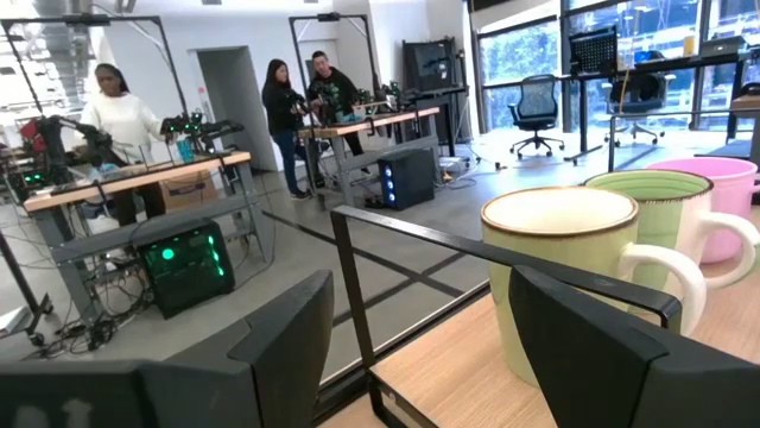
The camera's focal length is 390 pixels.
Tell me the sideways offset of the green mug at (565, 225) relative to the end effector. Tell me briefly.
Around 9.9 cm to the right.
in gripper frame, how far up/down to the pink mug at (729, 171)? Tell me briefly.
You'd move 2.9 cm down.
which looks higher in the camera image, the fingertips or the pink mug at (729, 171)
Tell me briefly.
In the camera image, the pink mug at (729, 171) appears higher than the fingertips.
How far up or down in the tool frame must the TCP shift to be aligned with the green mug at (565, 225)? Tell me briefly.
Move the gripper 2.8 cm down.
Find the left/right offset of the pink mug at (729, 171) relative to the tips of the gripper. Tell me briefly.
Probably 32.6 cm to the right.
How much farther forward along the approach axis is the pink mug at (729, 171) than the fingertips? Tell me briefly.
26.9 cm.
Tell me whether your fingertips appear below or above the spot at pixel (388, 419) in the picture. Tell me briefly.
The fingertips appear above the spot at pixel (388, 419) in the picture.
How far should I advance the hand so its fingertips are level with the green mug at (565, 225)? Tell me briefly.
11.9 cm more.
